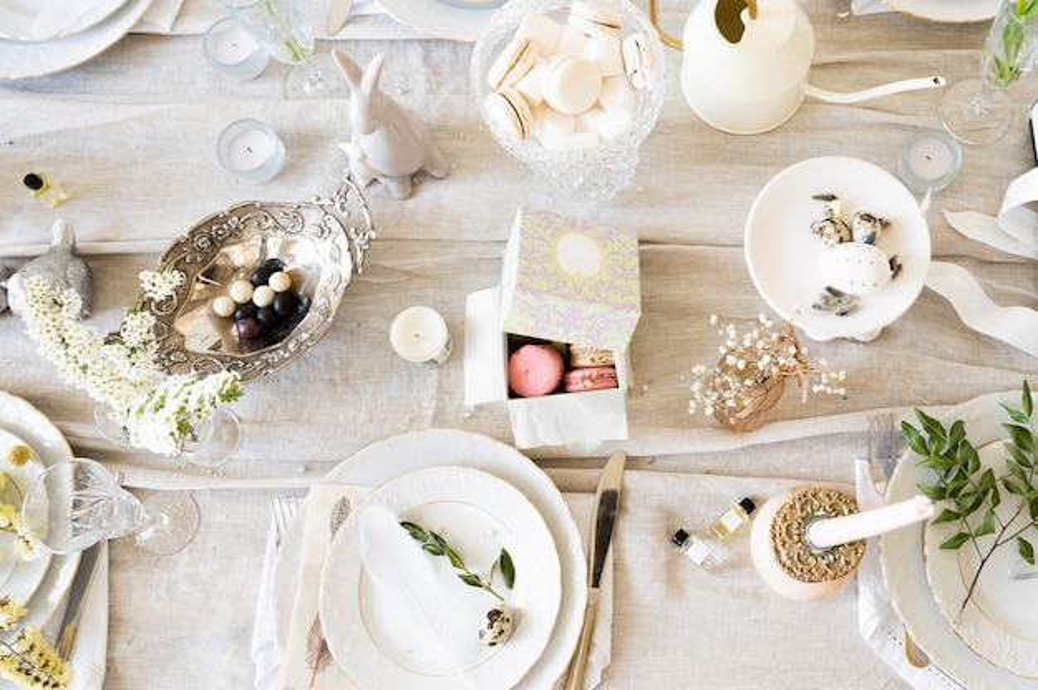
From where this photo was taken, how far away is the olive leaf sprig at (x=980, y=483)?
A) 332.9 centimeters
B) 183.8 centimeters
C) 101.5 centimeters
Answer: C
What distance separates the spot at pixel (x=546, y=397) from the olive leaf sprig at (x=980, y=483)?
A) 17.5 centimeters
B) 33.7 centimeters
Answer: B
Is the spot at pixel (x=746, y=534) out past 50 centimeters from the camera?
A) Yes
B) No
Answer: A
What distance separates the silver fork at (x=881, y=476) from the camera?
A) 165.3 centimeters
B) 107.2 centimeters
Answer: B
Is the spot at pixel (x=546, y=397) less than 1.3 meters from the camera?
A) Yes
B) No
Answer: A
